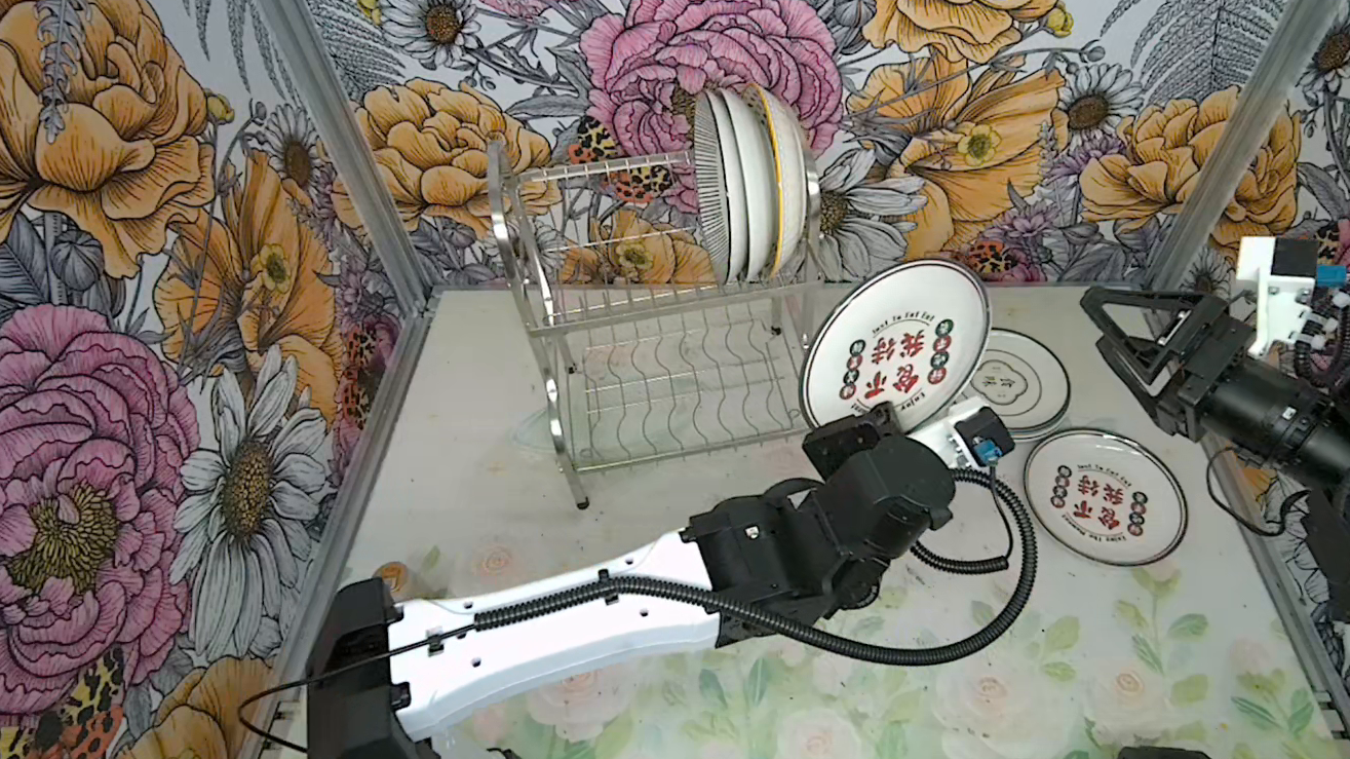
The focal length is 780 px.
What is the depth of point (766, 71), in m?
0.999
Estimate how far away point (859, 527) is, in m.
0.475
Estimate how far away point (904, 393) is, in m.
0.681
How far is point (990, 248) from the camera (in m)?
1.229
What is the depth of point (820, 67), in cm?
99.7
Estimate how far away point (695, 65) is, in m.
0.994
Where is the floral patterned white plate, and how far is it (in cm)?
(1091, 488), 100.8 cm
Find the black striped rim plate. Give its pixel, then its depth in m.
(717, 153), 0.723 m
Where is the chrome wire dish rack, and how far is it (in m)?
(592, 182), 1.126 m
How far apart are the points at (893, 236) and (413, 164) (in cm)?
70.9
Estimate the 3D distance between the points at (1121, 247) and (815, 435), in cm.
85.3
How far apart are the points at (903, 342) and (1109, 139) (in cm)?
58.2
